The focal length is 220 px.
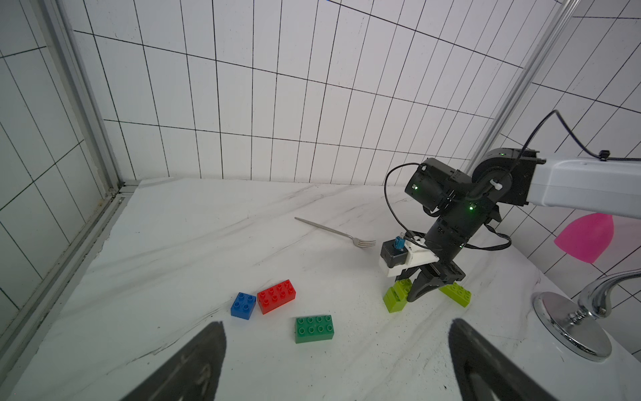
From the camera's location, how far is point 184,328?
1.115ft

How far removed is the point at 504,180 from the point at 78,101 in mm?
780

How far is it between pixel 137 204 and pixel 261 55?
16.59 inches

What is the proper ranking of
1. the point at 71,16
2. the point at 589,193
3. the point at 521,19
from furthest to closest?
the point at 521,19 > the point at 71,16 > the point at 589,193

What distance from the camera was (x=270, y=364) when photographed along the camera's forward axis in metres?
0.33

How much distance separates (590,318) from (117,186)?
3.998 ft

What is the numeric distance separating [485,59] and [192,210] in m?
0.93

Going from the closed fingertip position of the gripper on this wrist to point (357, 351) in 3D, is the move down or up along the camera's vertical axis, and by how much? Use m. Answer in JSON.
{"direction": "down", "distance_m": 0.186}

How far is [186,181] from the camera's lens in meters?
0.59

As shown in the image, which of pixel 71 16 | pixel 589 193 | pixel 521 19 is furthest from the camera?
pixel 521 19

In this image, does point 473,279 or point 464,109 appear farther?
point 464,109

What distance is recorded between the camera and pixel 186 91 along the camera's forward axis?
0.53 meters

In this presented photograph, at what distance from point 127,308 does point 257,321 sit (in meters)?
0.19

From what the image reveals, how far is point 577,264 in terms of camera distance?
0.66 metres

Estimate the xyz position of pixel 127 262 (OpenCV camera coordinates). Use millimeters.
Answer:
(-356, 99, 391)

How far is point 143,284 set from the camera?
37.1 cm

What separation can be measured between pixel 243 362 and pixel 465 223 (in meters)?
0.39

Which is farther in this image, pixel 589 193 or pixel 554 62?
pixel 554 62

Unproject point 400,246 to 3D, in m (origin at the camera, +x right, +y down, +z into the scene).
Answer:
(0.106, 0.065, 0.348)

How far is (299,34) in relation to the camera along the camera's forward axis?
0.53 meters

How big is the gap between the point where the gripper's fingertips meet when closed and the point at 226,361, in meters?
0.32

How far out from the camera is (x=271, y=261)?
1.525 ft

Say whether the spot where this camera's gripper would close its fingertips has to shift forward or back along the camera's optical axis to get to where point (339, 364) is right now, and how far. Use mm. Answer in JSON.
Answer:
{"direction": "forward", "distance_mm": 263}

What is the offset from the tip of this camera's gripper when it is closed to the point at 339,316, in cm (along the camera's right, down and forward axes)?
(1.4, 14.8, 32.0)

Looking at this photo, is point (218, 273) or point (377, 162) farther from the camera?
point (377, 162)

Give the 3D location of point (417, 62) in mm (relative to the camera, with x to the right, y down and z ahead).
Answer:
(247, -376, 648)

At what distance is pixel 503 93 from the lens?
0.80 m
